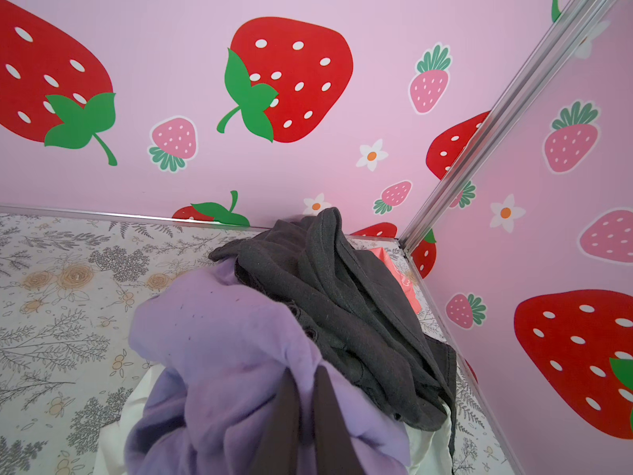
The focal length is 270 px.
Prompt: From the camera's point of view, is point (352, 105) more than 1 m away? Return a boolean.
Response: False

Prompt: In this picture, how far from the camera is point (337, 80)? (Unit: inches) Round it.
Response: 16

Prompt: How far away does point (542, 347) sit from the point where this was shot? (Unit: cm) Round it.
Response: 44

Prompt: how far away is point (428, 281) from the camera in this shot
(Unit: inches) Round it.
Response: 26

